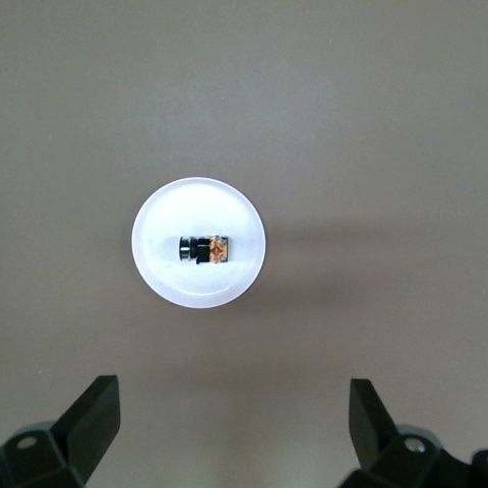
1. What's the plate's width, in meters? Answer in JSON.
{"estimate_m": 0.186}
2. depth from camera for the plate
(Unit: meters) Answer in JSON.
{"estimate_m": 0.561}
